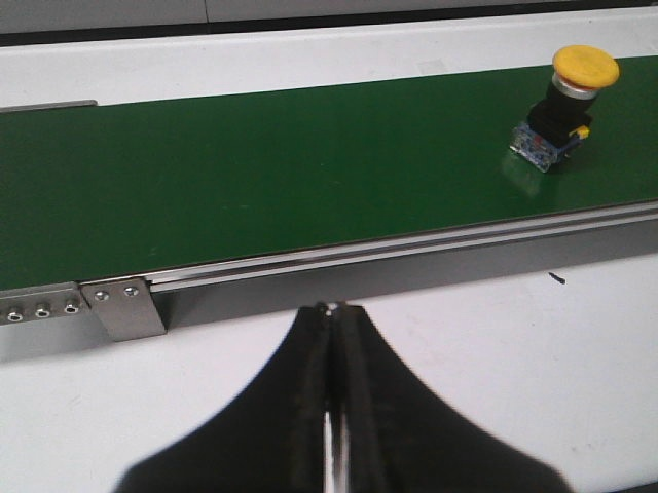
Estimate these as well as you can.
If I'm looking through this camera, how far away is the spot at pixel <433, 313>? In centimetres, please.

35.3 cm or so.

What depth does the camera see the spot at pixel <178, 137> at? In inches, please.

Maybe 13.8 in.

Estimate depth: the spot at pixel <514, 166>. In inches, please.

13.7 in from the camera.

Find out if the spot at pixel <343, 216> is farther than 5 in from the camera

Yes.

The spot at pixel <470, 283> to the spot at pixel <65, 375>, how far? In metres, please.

Just about 0.277 m.

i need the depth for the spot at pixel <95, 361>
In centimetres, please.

I'd say 32.1 cm.

